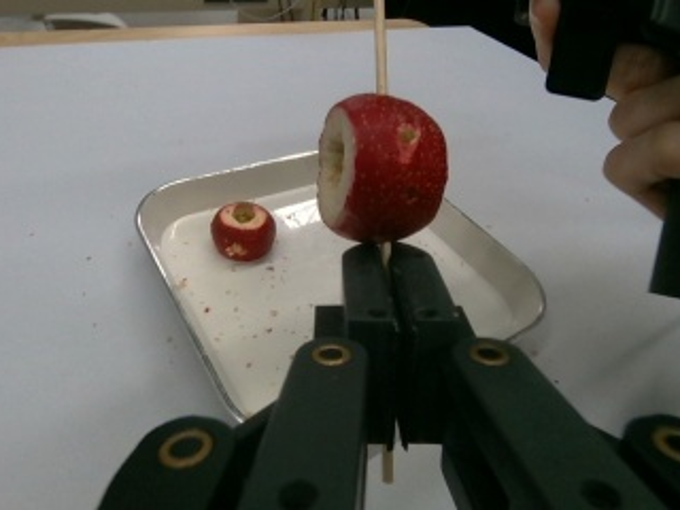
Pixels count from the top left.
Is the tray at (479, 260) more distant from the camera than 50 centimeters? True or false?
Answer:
false
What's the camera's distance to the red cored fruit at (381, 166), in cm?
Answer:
8.1 centimeters
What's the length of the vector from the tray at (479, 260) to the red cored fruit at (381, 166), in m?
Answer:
0.167 meters
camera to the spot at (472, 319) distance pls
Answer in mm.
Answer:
210 millimeters
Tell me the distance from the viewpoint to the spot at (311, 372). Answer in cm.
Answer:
6.6 centimeters
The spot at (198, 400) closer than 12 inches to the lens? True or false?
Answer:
true
